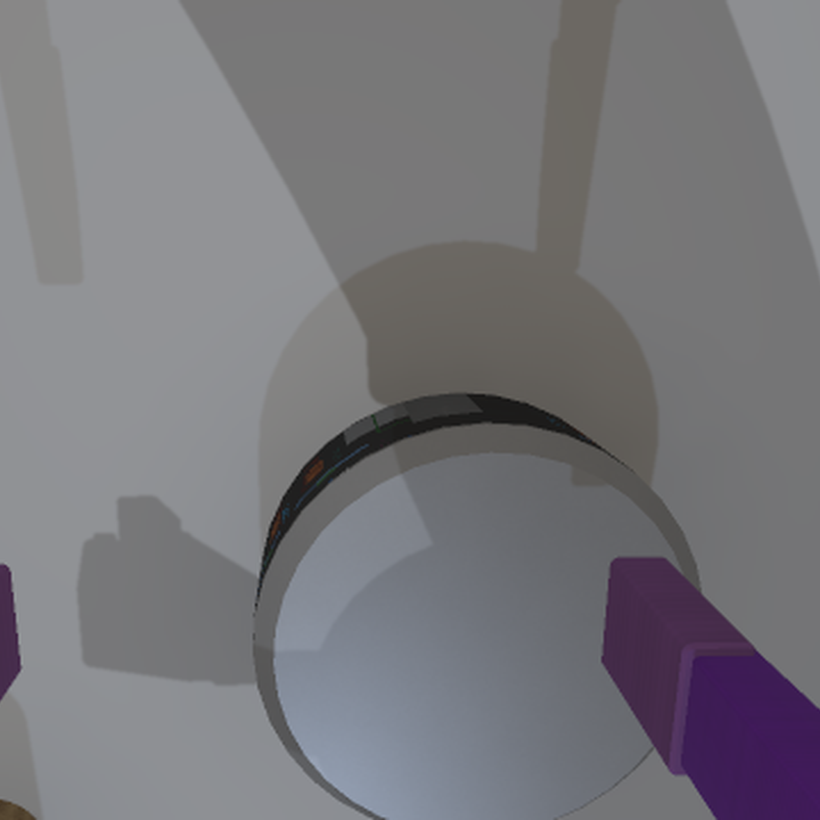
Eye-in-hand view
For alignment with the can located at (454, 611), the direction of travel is right.
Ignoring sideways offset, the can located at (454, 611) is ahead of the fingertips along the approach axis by 2 centimetres.
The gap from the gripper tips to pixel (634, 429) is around 9 centimetres.
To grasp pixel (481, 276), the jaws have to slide right.
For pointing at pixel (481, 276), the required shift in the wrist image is up.
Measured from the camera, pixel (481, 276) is 16 centimetres away.
